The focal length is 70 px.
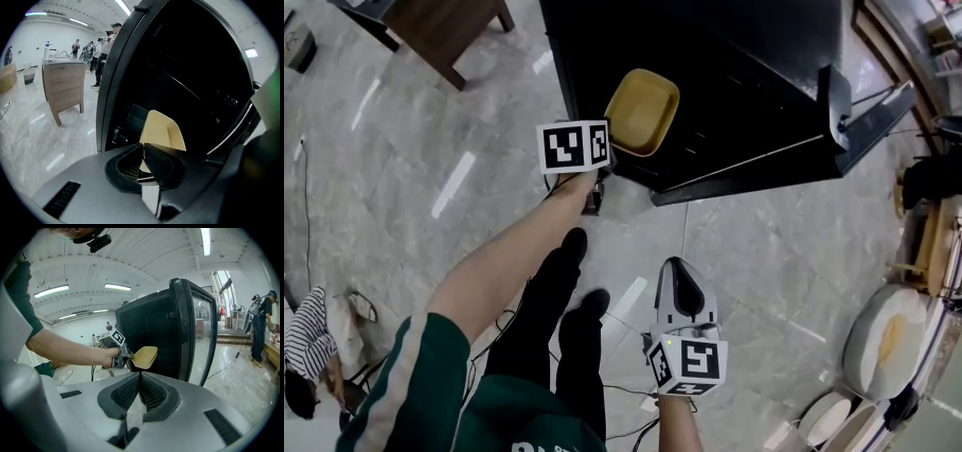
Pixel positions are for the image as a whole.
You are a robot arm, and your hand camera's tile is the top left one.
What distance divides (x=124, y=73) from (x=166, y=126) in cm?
19.1

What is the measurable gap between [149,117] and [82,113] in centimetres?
117.5

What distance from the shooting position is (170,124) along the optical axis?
0.661 feet

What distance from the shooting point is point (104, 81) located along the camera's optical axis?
3.42 inches

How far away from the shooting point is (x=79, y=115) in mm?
811

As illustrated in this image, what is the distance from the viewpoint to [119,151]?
77 mm

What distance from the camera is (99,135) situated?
0.156 meters

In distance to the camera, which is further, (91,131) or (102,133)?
(91,131)

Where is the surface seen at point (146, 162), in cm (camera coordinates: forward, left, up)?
(9.8, -1.0, -8.8)

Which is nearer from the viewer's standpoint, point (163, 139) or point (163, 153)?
point (163, 153)

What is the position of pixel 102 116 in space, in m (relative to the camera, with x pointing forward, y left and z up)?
(0.120, 0.077, -0.009)

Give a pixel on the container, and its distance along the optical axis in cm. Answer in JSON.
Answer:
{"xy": [163, 131], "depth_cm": 19.3}

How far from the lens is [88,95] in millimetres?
1245

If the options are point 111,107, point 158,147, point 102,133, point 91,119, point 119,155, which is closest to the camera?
point 119,155

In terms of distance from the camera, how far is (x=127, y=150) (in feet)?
0.262

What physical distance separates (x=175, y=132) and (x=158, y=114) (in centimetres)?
7.6

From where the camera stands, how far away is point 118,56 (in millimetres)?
69

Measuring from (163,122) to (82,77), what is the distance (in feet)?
3.202
